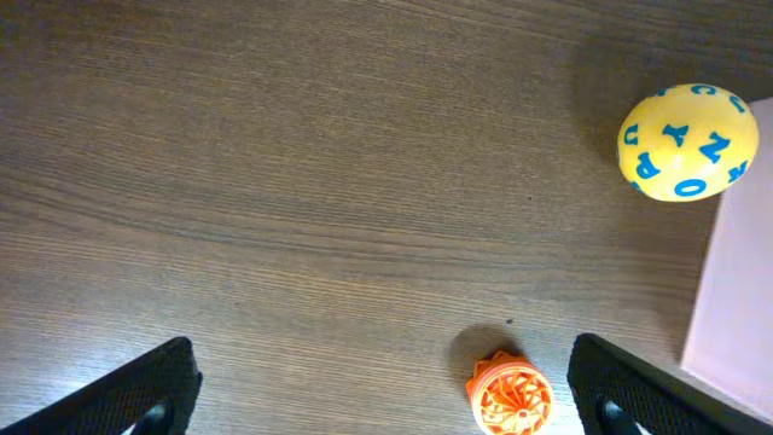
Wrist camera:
Input: which direction should the robot hand go, and how much, to face the yellow lettered ball at <689, 138> straight on
[mm] Use a full sentence.
Output: In its own frame, the gripper should go toward the yellow lettered ball at <689, 138> by 156 mm to the right and 21 mm up.
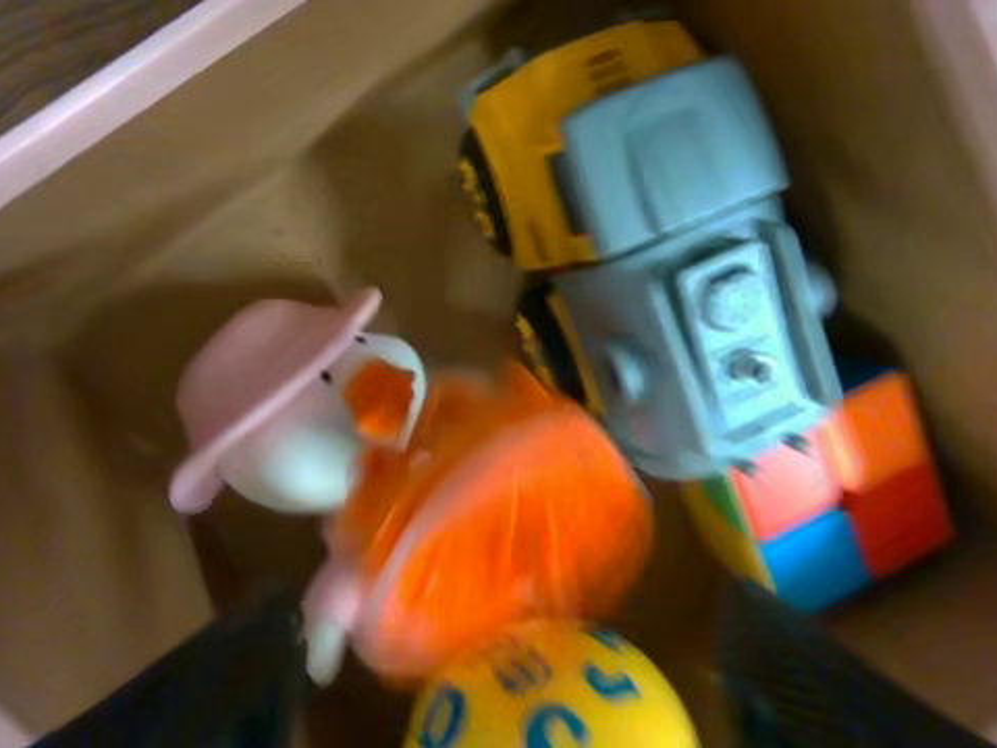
Input: which direction should the robot hand go, and how much, to face the yellow lettered ball at <559, 688> straight on
[mm] Use a full sentence.
Output: In its own frame, the gripper should go toward the yellow lettered ball at <559, 688> by 10 mm to the right and 44 mm down.
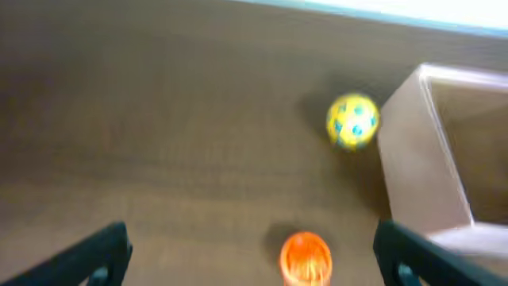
Input: which direction should the robot hand go, and how much, to face the orange wheel toy at <305, 255> straight on
[mm] Use a full sentence.
Output: In its own frame, the gripper should go toward the orange wheel toy at <305, 255> by 52 mm to the right and 144 mm down.
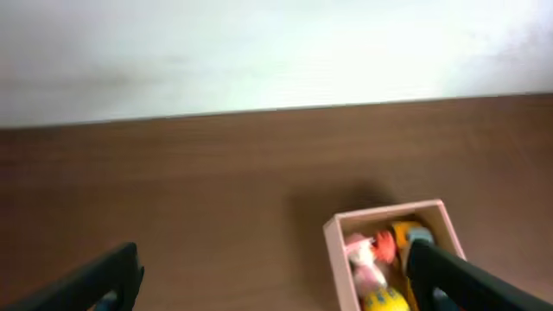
Input: which direction should the robot hand go, and how much, to face the yellow lettered ball at <384, 299> straight on
[mm] Use a full sentence.
Output: In its own frame, the gripper should go toward the yellow lettered ball at <384, 299> by 161 mm to the right and 302 mm down.
